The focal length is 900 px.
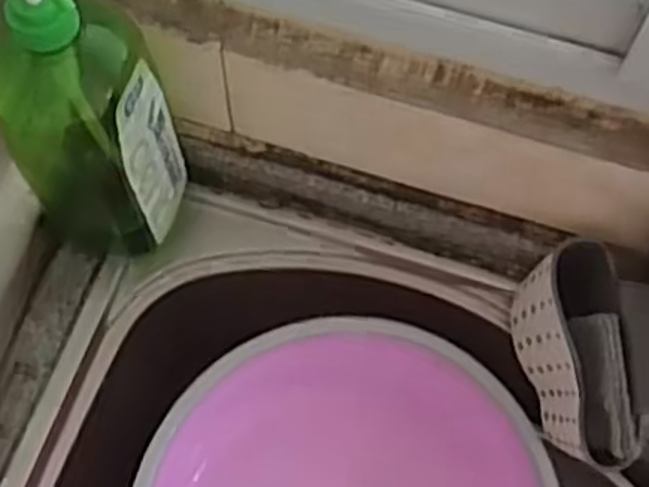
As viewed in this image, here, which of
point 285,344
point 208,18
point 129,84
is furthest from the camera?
point 285,344

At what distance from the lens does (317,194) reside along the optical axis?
2.227 feet

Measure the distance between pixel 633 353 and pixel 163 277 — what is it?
0.34m

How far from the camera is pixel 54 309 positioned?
66.9cm

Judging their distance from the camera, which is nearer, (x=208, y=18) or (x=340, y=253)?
(x=208, y=18)

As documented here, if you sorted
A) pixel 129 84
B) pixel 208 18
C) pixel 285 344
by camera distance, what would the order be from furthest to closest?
pixel 285 344 > pixel 208 18 > pixel 129 84

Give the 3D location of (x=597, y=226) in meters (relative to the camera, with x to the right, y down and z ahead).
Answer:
(0.188, -0.012, 0.620)

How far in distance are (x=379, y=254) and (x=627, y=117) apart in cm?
21.9

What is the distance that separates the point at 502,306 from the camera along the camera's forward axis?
2.214 feet

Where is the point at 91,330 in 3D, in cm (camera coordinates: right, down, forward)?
(-16.9, 6.3, 66.3)

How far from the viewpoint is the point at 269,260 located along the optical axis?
0.70m

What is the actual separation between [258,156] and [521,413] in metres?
0.27

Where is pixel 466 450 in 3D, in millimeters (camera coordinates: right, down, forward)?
(103, 149, 658)

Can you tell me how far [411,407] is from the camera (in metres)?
0.67

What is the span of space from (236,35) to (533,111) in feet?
0.64

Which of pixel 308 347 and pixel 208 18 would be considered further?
pixel 308 347

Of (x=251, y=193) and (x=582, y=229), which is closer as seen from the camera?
(x=582, y=229)

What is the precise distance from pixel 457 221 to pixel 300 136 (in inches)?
5.18

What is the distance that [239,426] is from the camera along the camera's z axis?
0.66 meters

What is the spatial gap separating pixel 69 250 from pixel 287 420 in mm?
208

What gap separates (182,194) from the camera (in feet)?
2.23

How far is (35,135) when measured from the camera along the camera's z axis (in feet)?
1.89

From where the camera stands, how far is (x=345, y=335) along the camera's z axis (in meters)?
0.66
